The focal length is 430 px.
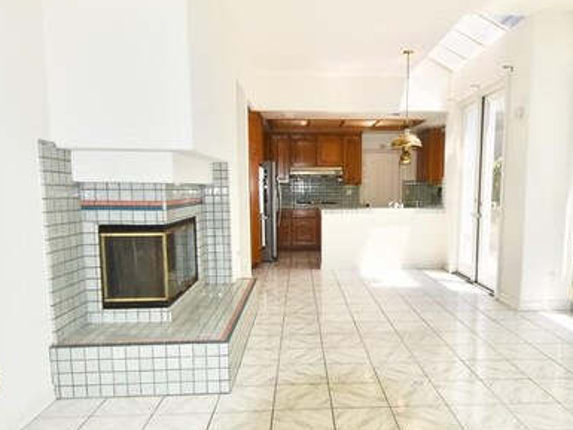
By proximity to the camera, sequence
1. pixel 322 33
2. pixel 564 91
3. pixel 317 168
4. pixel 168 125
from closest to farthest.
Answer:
pixel 168 125 → pixel 564 91 → pixel 322 33 → pixel 317 168

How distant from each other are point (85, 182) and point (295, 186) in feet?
19.4

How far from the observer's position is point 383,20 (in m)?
4.08

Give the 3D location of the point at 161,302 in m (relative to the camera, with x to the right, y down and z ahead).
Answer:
(-0.82, 0.59, 2.90)

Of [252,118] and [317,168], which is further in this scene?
[317,168]

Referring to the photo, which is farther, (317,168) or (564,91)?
(317,168)

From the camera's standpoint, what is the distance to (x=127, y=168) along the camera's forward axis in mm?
2706

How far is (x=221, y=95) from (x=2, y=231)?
1.84 meters

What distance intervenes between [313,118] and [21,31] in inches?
189

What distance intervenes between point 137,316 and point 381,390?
1.65 m

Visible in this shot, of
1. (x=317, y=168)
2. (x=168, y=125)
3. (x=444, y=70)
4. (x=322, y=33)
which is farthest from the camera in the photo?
(x=317, y=168)

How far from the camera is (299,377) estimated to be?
265cm

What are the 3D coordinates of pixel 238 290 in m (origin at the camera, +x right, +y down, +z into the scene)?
(-0.41, 0.68, 3.80)

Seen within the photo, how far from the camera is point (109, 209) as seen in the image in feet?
9.42

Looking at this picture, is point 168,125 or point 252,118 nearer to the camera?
point 168,125

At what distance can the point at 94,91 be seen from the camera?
2.51 meters

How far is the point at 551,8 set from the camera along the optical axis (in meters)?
3.67

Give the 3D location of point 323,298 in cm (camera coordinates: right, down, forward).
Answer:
(43, 93, 465)

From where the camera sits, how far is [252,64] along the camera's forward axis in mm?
5621

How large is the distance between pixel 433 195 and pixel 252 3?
5.89 metres

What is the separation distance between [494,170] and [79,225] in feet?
14.5

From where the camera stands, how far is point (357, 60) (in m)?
5.33

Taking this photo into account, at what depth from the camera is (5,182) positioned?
2179mm
